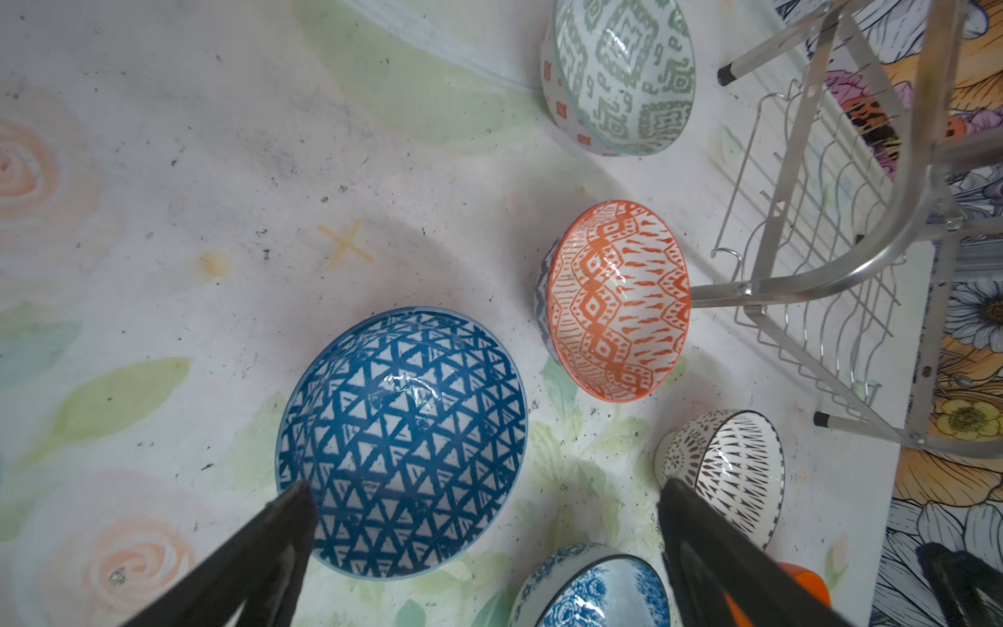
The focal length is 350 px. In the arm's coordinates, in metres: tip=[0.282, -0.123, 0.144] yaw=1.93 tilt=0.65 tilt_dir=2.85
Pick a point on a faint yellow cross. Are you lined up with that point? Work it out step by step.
Faint yellow cross: pixel (343, 244)
Where the gripper would land, going straight down: (396, 402)
Gap right in the image ~ -0.028 m
Gap up in the image ~ 0.087 m
Image right, in the arm's axes = (cos(yaw), sin(yaw)) = (cos(1.93), sin(1.93)) = (-0.352, 0.936)
Image up, in the arm's axes = (-sin(yaw), cos(yaw)) = (-0.936, -0.352)
Move = gap right * image right + gap up * image up = -0.028 * (-0.352, 0.936) + 0.087 * (-0.936, -0.352) = (-0.072, -0.057) m
Target = tip + move = (0.282, -0.123) + (-0.072, -0.057) = (0.210, -0.180) m
Length of the move = sqrt((-0.072)**2 + (-0.057)**2) = 0.092 m
Lined up (within 0.02 m)? 0.092 >= 0.02, so no
